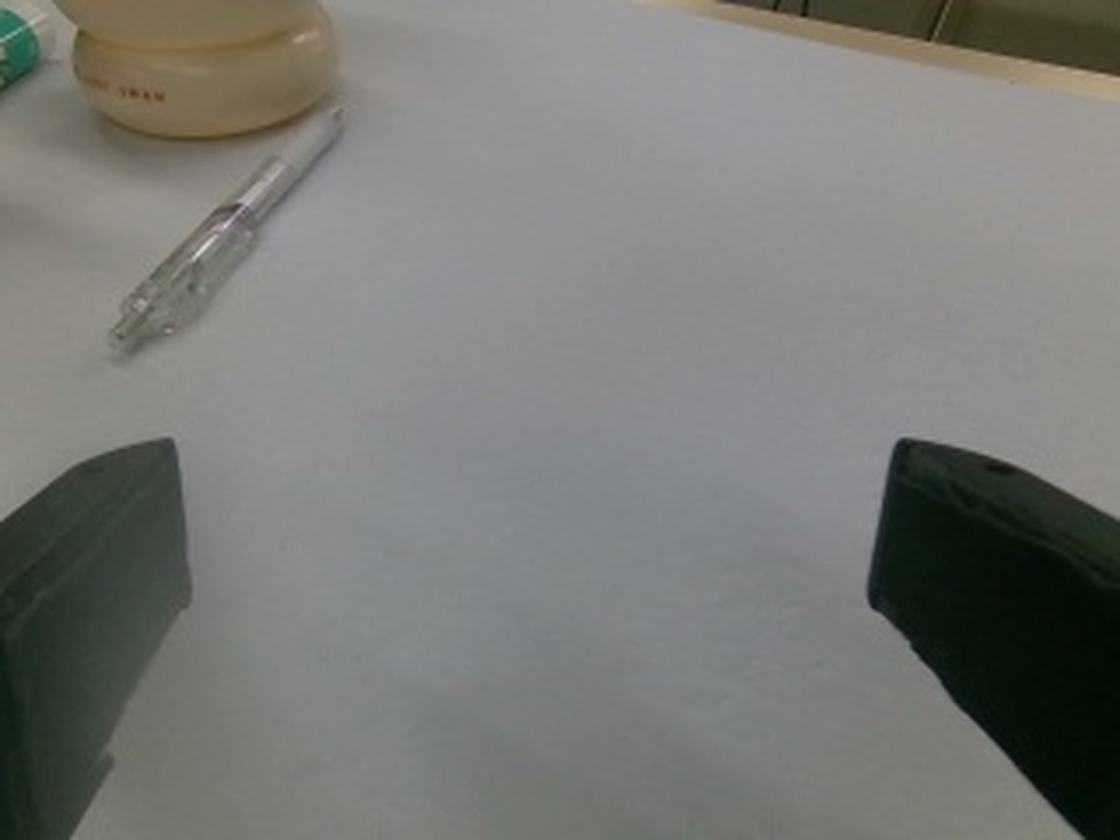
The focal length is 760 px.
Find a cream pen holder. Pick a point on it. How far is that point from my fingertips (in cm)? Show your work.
Where the fingertips would meet: pixel (517, 463), depth ≈ 11.2 cm
Cream pen holder: pixel (197, 68), depth ≈ 26.2 cm
Forward = object depth - fingertip depth = 26.2 - 11.2 = 15.0 cm
Right of the fingertips ≈ -9.9 cm
Down from the fingertips ≈ -12.8 cm
Straight-line distance = sqrt(forward^2 + right^2 + down^2) = sqrt(15.0^2 + (-9.9)^2 + (-12.8)^2) = 22.1 cm
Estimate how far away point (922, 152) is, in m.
0.28
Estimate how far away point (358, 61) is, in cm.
34.0
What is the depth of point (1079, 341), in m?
0.20
